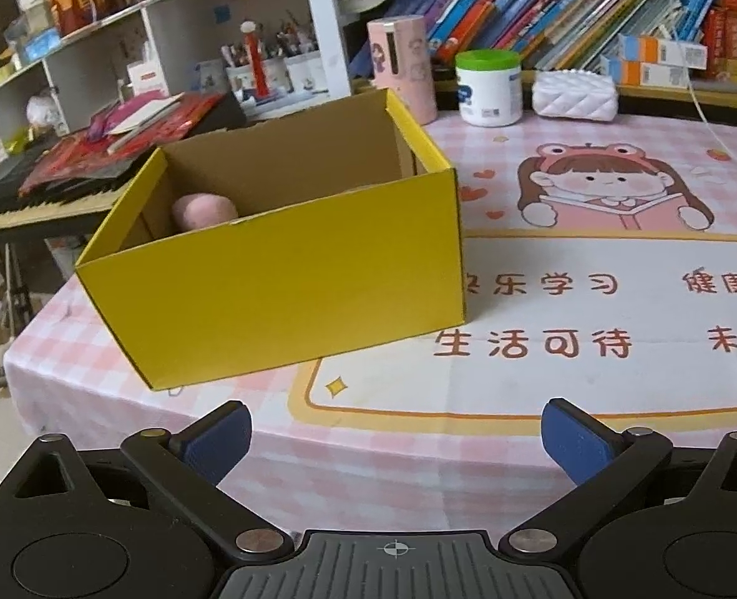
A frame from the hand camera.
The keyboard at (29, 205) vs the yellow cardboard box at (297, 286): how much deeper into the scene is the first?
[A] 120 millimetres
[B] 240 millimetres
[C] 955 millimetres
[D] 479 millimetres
D
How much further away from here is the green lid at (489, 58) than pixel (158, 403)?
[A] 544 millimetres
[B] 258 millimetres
B
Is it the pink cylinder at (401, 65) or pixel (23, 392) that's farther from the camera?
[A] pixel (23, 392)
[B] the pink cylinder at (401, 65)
B
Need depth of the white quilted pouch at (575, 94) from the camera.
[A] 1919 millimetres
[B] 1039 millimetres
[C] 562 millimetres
C
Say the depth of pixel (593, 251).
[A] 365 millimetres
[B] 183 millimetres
A
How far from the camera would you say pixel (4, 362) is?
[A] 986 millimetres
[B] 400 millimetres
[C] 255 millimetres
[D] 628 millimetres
B
